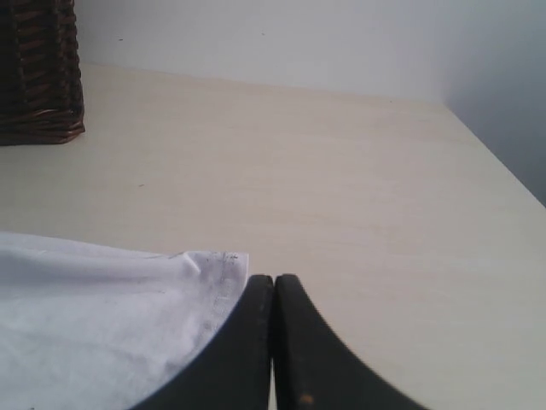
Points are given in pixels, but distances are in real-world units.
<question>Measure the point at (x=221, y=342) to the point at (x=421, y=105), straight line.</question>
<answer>30.1 inches</answer>
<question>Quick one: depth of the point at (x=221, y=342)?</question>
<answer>3.2 inches</answer>
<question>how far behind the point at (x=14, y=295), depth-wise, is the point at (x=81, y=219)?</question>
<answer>4.0 inches</answer>
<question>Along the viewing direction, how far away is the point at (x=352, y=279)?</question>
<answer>15.1 inches</answer>
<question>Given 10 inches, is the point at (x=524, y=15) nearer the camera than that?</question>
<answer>no</answer>
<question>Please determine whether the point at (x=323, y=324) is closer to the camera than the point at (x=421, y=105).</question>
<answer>yes</answer>
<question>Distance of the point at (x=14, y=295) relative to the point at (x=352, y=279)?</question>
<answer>10.5 inches</answer>
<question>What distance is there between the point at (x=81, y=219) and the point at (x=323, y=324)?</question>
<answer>14.0 inches</answer>
